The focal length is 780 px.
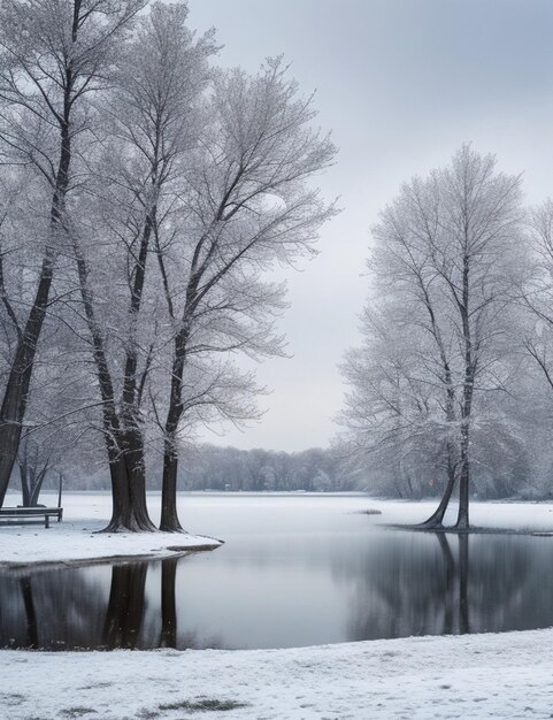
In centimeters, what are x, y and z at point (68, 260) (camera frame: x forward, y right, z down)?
(2003, -537, -257)

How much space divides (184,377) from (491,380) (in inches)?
527

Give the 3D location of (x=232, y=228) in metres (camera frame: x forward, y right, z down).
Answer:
(23.67, -1.33, -4.02)

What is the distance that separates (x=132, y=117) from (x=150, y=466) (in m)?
11.0

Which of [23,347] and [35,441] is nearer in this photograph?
[23,347]

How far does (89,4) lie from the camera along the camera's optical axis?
58.4 ft

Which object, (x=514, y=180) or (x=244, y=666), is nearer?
(x=244, y=666)

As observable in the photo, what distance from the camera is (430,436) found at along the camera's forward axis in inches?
1206

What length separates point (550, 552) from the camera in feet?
70.0

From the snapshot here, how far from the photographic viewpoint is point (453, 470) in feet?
104

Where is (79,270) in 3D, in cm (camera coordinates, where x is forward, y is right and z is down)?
(1944, -492, -223)

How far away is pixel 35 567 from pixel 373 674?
33.5 ft

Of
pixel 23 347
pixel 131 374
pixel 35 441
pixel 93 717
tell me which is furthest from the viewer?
pixel 35 441

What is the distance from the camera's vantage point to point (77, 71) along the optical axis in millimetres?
17844

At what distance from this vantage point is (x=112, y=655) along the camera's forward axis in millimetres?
8195

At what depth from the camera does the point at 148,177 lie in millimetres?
22266

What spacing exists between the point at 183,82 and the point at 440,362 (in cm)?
1567

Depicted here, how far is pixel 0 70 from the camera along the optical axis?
1775 cm

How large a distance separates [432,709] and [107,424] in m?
17.1

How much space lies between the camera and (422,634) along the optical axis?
9945 mm

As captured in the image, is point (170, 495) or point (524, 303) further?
point (524, 303)

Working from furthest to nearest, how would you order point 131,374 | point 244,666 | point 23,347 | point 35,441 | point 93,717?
point 35,441 > point 131,374 > point 23,347 > point 244,666 > point 93,717

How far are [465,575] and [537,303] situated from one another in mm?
17829
